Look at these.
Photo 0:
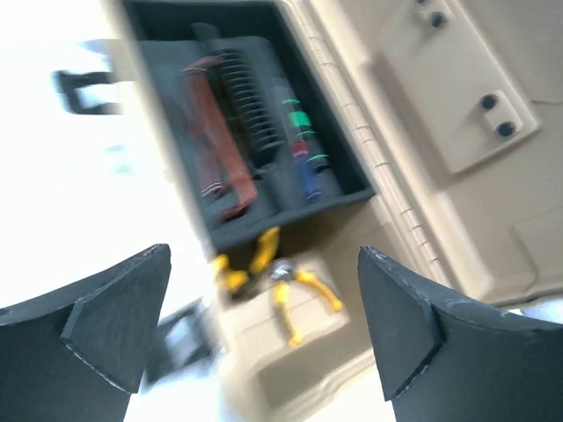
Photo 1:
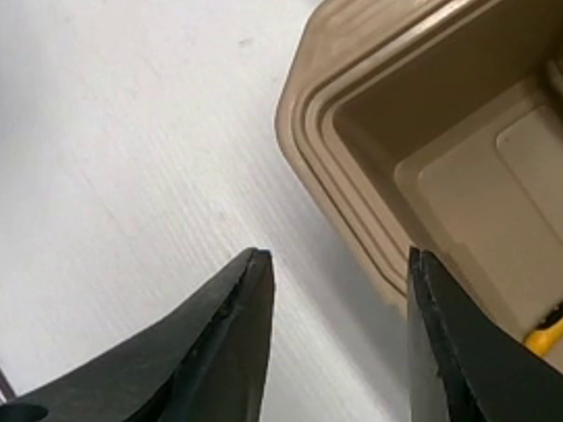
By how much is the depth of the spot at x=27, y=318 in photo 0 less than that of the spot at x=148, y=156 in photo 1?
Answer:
36.2 cm.
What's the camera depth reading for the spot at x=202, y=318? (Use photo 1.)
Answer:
10.9 cm.
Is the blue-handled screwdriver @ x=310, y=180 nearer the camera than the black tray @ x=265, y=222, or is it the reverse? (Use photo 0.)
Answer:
The black tray.
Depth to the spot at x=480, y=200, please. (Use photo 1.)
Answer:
39.3 cm.
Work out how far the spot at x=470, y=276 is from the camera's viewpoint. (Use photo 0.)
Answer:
35.3 cm.
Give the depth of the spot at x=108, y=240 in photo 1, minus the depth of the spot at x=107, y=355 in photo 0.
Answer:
34.0 cm.
